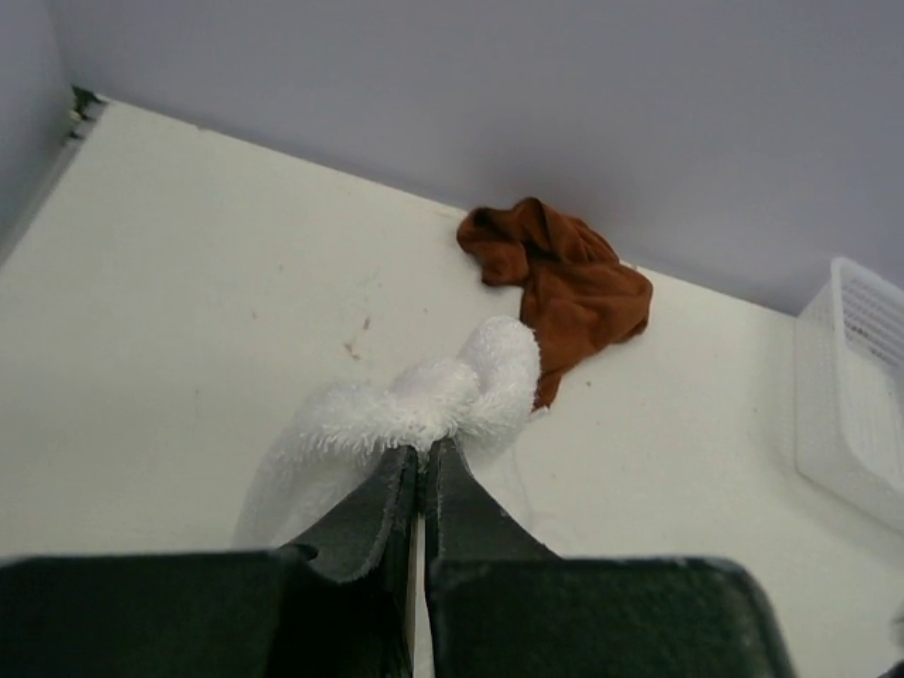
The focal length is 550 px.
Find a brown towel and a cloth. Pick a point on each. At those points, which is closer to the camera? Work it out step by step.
Brown towel: at (585, 302), depth: about 62.8 cm
Cloth: at (472, 396), depth: about 15.8 cm
Compare the depths: 15.8 < 62.8
Closer to the camera: cloth
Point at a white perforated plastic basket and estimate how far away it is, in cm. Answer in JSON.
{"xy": [862, 389], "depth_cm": 80.1}
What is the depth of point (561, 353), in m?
0.592
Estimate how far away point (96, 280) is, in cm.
47.9
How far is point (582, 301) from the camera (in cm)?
62.8
